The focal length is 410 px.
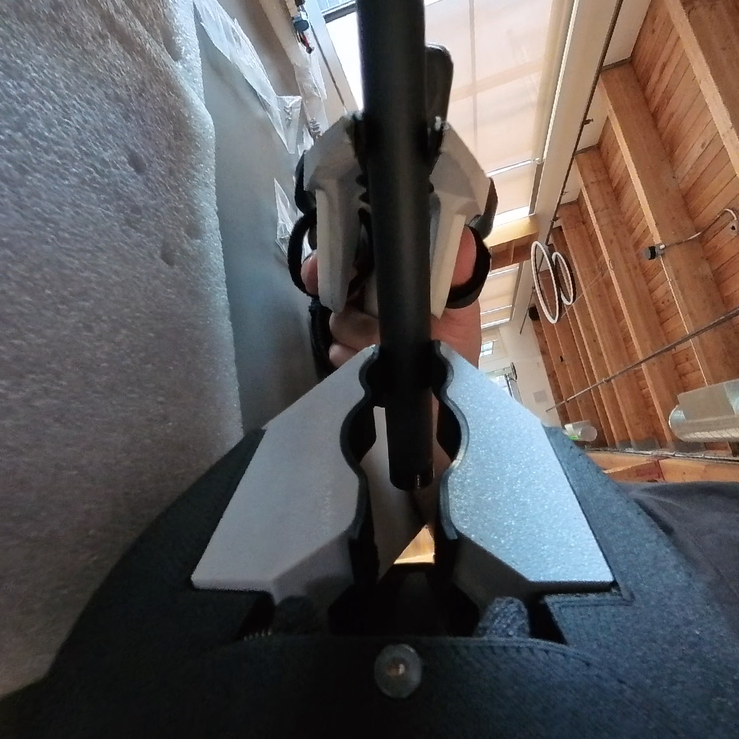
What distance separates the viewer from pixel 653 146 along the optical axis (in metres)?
3.596

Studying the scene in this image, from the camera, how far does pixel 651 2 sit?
330.6cm

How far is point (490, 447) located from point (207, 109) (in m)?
0.188

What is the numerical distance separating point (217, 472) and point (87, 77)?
0.350ft

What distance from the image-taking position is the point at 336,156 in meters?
0.116

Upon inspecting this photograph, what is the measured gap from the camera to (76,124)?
0.352 feet

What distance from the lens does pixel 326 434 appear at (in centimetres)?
9.5

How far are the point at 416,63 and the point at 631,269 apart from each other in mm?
5235

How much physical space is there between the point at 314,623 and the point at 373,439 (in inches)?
2.27

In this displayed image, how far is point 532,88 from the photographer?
4265 mm

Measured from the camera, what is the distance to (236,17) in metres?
0.258

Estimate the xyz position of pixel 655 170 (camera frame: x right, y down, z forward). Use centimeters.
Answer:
(264.0, -179.9, 355.4)

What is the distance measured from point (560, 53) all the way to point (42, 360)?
503.0cm

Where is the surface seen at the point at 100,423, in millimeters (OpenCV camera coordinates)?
(-53, 12, 88)

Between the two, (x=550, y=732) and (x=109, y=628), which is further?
(x=109, y=628)

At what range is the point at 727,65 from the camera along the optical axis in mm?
2484

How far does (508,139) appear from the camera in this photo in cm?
486.7

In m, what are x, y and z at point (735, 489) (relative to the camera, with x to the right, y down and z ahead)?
(0.271, 0.089, 0.269)

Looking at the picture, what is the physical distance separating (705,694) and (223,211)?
19.2cm
